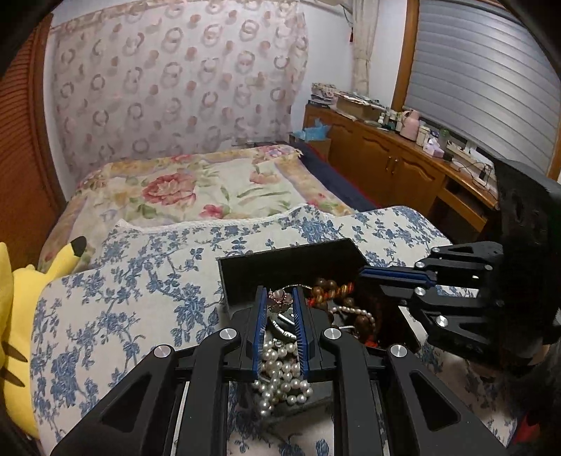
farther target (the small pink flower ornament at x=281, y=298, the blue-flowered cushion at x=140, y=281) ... the blue-flowered cushion
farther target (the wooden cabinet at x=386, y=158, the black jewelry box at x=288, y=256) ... the wooden cabinet
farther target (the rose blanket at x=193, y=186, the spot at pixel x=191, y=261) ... the rose blanket at x=193, y=186
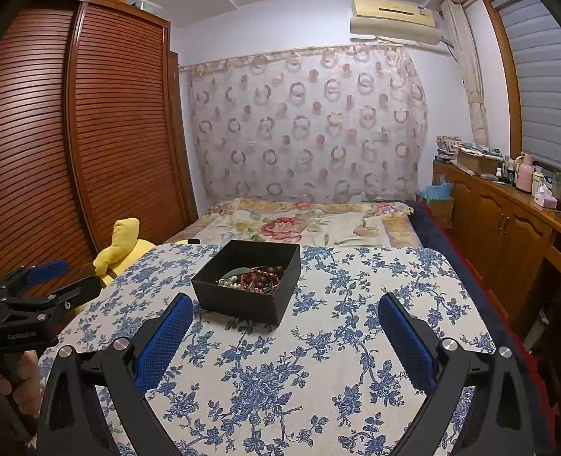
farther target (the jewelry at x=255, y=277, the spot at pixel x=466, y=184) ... the spot at pixel x=466, y=184
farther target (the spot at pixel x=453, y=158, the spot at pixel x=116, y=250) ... the spot at pixel x=453, y=158
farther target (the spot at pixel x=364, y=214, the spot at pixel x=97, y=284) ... the spot at pixel x=364, y=214
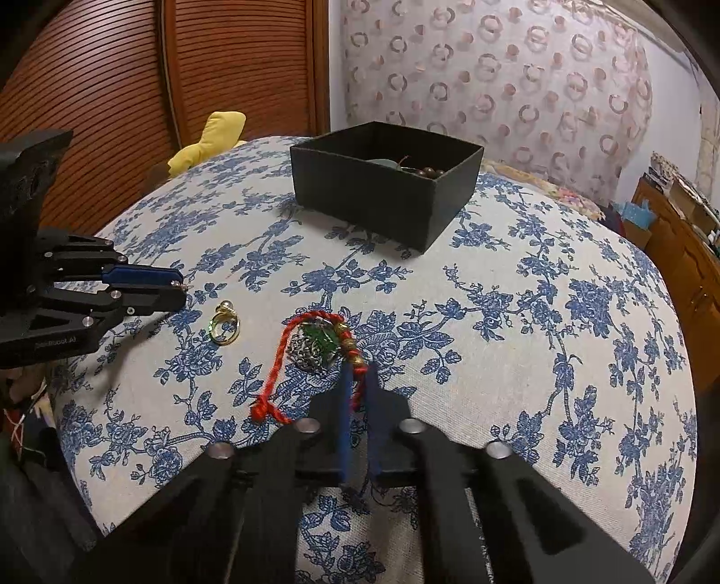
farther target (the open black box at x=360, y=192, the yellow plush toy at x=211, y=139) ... the yellow plush toy
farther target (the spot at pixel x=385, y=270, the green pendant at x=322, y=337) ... the spot at pixel x=385, y=270
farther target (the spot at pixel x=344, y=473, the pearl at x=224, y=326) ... the pearl at x=224, y=326
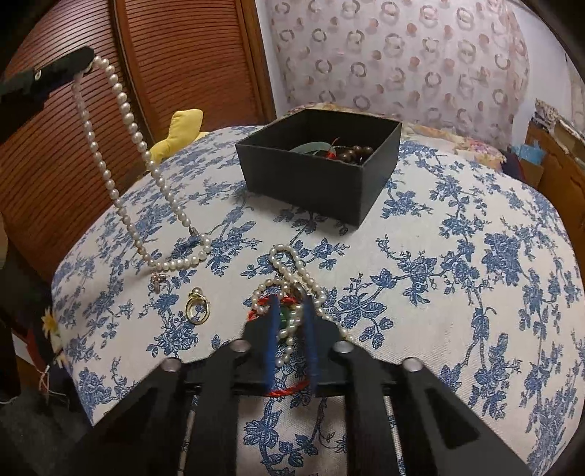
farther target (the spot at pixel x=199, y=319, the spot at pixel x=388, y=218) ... the spot at pixel x=388, y=218
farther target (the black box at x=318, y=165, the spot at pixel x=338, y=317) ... the black box at x=318, y=165
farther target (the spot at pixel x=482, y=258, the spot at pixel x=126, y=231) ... the spot at pixel x=126, y=231
